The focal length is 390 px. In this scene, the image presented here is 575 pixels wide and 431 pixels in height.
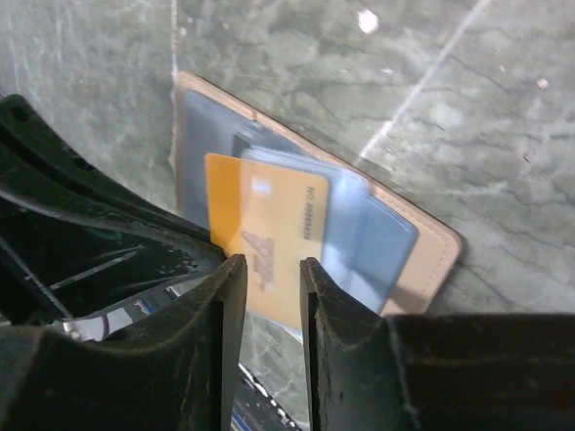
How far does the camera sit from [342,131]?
143 mm

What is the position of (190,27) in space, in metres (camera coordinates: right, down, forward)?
(-0.048, -0.094, 0.190)

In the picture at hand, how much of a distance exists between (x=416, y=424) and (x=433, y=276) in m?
0.105

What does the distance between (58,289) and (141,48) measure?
0.147m

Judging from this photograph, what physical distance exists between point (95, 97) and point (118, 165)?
5.7 centimetres

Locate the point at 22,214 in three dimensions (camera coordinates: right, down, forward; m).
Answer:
(-0.111, 0.000, 0.160)

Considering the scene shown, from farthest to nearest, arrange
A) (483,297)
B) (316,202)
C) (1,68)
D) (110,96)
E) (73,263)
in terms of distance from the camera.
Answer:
(1,68) > (110,96) > (73,263) > (316,202) > (483,297)

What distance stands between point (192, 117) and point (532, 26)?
0.160 metres

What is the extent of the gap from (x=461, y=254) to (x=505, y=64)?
0.058 m

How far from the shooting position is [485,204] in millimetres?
114

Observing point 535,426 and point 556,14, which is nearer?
point 535,426

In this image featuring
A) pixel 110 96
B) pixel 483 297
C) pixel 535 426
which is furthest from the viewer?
pixel 110 96

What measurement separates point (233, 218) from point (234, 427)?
8.30 inches

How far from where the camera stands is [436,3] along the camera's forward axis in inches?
4.18

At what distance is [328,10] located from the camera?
0.132 meters

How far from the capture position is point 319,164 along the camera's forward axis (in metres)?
0.151

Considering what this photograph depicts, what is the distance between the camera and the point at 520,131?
10.1cm

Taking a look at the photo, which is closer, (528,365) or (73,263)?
(528,365)

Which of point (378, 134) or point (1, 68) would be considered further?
point (1, 68)

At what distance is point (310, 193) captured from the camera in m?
0.153

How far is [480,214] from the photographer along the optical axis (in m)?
0.116

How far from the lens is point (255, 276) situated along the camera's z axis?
0.186 meters

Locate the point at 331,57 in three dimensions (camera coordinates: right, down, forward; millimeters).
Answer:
(16, -56, 136)
